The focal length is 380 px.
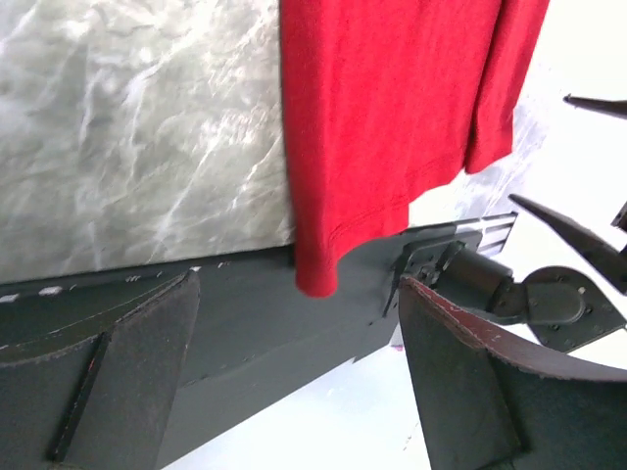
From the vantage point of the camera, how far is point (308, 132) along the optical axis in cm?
16.3

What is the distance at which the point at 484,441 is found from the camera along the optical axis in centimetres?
7.4

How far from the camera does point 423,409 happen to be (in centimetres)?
11.3

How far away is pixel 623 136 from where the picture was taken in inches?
19.89

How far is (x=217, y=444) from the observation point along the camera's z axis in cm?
22.9

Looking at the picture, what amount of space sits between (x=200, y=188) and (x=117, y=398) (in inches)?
3.20

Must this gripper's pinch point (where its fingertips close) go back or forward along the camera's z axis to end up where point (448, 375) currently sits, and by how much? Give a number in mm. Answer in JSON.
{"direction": "back", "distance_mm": 56}

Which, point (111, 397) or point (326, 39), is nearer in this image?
point (111, 397)

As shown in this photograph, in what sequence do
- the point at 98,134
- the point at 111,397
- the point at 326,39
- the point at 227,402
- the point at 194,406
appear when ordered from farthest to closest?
the point at 227,402, the point at 194,406, the point at 326,39, the point at 98,134, the point at 111,397

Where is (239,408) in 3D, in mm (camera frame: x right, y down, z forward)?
(-44, 103, 229)

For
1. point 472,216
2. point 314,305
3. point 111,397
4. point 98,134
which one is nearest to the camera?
point 111,397

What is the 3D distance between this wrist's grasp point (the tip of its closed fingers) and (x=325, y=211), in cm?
4.7

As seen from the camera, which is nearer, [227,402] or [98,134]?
[98,134]

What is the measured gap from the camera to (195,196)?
0.147 meters

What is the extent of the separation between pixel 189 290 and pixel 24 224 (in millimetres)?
54

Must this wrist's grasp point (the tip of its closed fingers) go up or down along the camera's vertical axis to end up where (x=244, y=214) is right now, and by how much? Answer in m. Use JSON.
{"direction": "up", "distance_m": 0.028}

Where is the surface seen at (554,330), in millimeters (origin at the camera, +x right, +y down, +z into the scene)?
(197, 76, 308)

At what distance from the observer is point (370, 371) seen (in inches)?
15.15

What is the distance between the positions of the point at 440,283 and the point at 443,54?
0.695ft

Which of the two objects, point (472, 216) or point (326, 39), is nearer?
point (326, 39)

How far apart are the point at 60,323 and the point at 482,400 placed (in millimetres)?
128

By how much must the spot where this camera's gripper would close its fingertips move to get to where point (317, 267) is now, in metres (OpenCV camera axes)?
(0.009, -0.002, 0.046)

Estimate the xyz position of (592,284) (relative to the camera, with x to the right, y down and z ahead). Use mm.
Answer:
(223, 37, 302)

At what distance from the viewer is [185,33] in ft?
0.387

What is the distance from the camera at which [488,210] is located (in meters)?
0.470

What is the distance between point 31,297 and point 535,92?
1.558ft

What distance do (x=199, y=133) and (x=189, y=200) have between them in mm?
26
